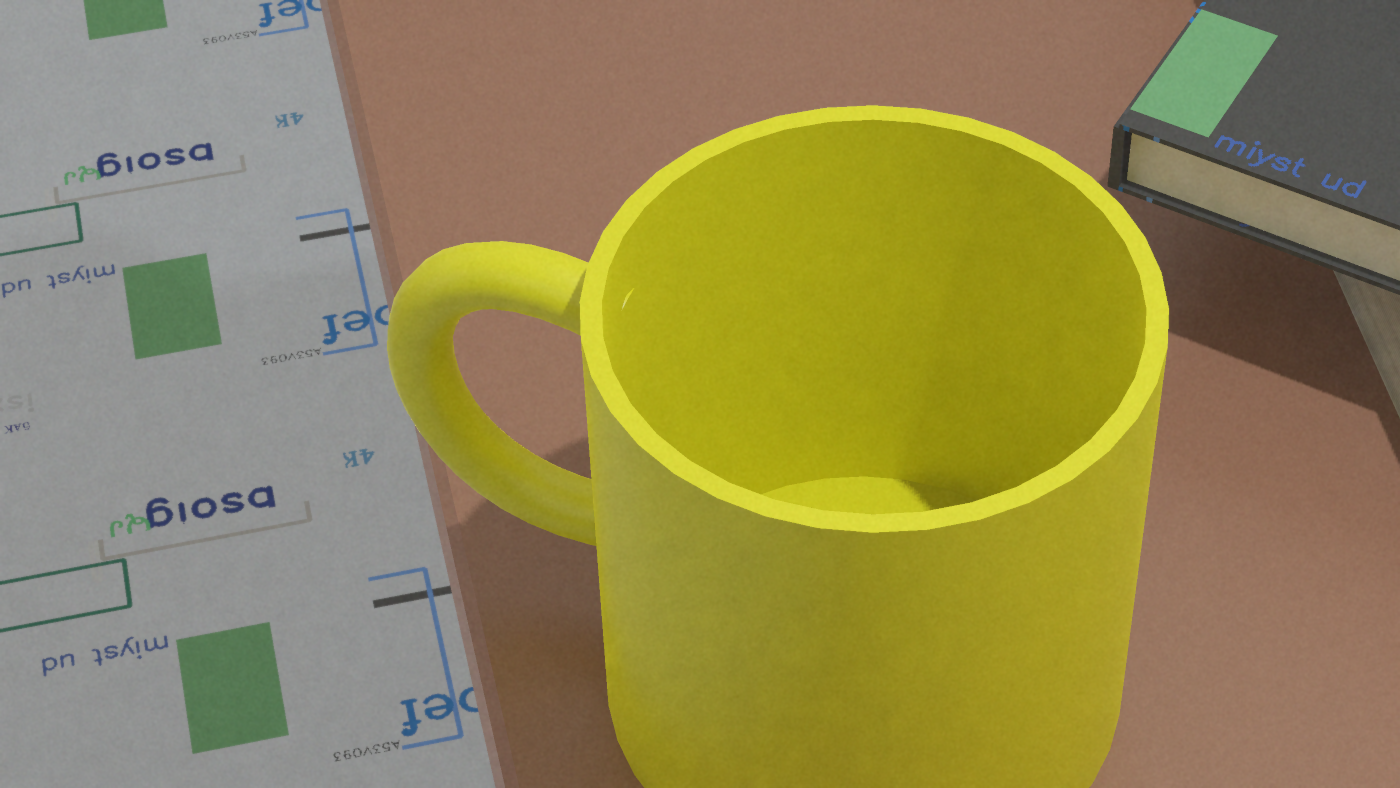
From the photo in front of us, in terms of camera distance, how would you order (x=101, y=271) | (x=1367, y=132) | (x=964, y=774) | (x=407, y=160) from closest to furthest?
(x=964, y=774), (x=1367, y=132), (x=407, y=160), (x=101, y=271)

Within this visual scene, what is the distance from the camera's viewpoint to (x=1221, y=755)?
468 mm

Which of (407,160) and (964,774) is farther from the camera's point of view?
(407,160)

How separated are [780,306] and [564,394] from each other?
2.51 inches

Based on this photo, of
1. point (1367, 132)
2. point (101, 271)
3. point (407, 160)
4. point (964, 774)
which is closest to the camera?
point (964, 774)

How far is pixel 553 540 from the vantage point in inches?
19.64

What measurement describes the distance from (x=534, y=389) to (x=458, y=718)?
1.039m

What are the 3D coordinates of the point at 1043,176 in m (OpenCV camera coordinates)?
(0.049, -0.031, 0.437)

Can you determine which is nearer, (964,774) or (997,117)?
(964,774)

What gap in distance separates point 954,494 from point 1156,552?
33 mm

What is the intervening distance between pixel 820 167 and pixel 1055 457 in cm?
6.2

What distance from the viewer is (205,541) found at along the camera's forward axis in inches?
63.92

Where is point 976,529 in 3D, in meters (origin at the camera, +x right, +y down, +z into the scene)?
(0.035, 0.017, 0.394)

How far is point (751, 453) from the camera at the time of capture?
1.610 ft

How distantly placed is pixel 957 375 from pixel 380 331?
1263mm

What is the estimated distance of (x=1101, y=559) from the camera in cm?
41.8

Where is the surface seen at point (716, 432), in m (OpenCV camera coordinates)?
(0.003, 0.006, 0.482)

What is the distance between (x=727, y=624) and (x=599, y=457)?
0.095 ft

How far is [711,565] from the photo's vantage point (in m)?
0.407

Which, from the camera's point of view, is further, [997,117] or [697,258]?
[997,117]

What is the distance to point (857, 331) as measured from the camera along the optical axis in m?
0.476

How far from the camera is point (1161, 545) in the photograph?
1.625ft

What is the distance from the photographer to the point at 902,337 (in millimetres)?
476
